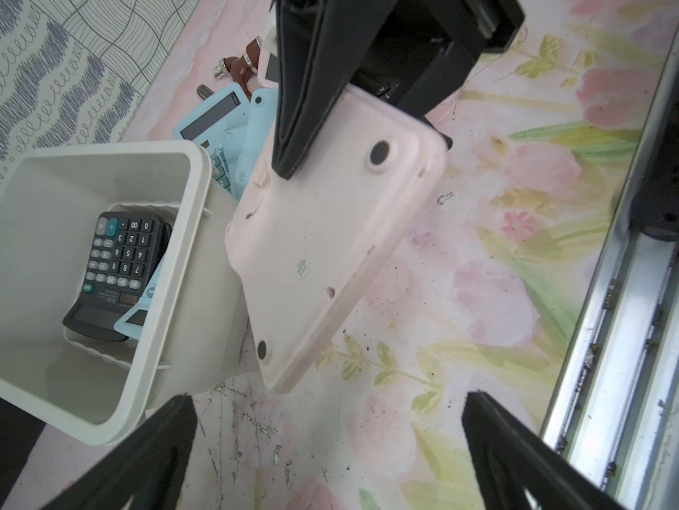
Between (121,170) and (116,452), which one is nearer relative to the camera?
(116,452)

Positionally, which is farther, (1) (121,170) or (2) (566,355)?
(1) (121,170)

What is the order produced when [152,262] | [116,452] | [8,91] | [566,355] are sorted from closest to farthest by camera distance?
[116,452] < [566,355] < [152,262] < [8,91]

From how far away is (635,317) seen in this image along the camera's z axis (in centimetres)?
23.3

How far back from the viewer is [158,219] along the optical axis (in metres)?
0.340

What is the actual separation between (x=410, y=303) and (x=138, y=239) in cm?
32.6

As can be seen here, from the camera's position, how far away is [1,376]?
9.02 inches

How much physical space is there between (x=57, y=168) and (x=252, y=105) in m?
0.234

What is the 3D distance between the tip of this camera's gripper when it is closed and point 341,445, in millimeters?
214

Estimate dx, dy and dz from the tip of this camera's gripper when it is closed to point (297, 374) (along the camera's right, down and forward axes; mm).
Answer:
(-14, -3, 21)

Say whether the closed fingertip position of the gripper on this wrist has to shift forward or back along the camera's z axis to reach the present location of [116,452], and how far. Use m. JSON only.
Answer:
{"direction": "back", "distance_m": 0.027}

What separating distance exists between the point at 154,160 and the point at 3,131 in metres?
0.384

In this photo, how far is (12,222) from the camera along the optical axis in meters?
0.314

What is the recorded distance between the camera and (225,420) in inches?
12.34

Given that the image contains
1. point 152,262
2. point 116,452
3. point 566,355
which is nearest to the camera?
point 116,452

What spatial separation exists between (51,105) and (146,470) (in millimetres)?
623

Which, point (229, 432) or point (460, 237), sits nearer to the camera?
point (460, 237)

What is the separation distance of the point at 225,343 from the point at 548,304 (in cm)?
30.1

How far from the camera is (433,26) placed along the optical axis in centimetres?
10.6

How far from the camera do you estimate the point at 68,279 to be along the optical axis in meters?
0.365

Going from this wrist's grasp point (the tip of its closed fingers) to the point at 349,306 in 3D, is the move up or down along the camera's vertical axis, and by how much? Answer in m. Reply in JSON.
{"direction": "up", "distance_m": 0.031}

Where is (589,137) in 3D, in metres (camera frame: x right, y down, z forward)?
(0.236, -0.104, 0.276)

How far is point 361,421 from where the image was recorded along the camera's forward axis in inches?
10.76

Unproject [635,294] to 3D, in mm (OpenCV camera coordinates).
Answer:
(235, 29, 237)

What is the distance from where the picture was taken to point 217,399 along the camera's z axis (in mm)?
323

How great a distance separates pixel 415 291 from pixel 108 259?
15.01 inches

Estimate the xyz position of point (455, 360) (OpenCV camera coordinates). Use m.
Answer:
(0.104, 0.088, 0.263)
